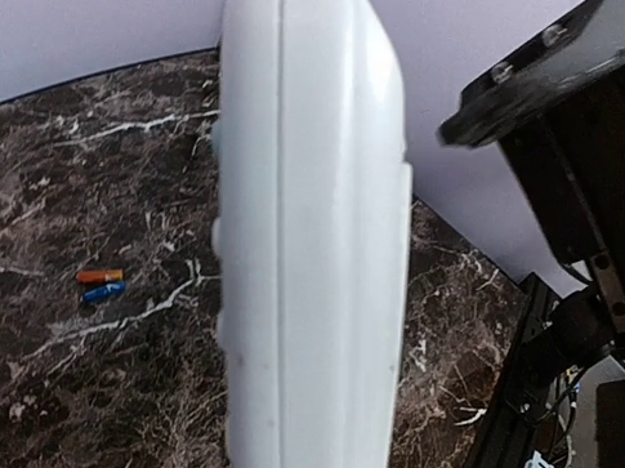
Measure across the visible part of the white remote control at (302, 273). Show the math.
True span ≈ 2.0 cm
Edge pixels: (221, 272), (407, 275)
Span in the image = √((407 − 221)² + (275 − 272)²) = 186 px
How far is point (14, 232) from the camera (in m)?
0.373
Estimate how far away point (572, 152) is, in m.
0.124
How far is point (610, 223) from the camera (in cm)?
12.4
